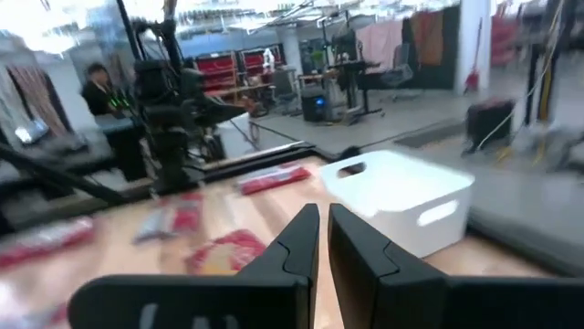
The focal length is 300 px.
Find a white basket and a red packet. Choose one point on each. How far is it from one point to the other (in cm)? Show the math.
White basket: pixel (386, 192), depth ~ 52.2 cm
Red packet: pixel (272, 177), depth ~ 67.8 cm
Offset in the image plane ~ 21.5 cm
Depth offset = 67.8 - 52.2 = 15.6 cm
Straight-line distance = sqrt(offset in the image plane**2 + depth offset**2) = sqrt(21.5**2 + 15.6**2) = 26.6 cm
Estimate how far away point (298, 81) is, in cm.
518.0
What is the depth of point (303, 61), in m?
5.11
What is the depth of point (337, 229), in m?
0.09
